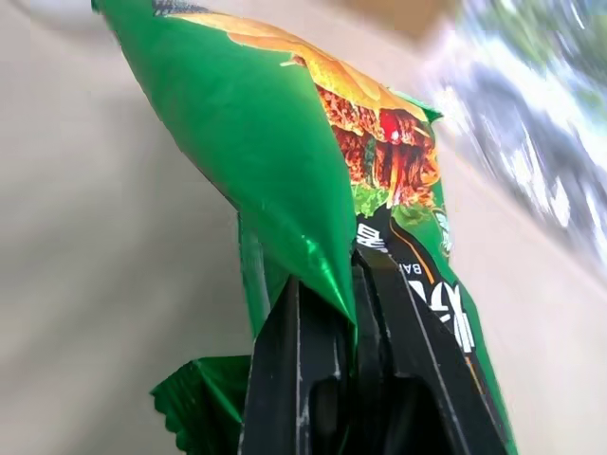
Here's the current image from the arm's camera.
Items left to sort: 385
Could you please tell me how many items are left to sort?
There are 385 items left to sort.
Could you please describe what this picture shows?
A black gripper is holding a crumpled green food packet with a burger pictured on it, above a pale, blurry surface with a shiny clear plastic-looking item in the background.
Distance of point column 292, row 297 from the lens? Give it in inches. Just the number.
2.5
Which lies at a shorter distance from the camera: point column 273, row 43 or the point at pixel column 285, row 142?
point at pixel column 285, row 142
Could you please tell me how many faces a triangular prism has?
Five faces
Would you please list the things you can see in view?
I can see a black gripper, a green food packet, a shiny clear plastic-looking item, a blurry brown object and a pale surface.
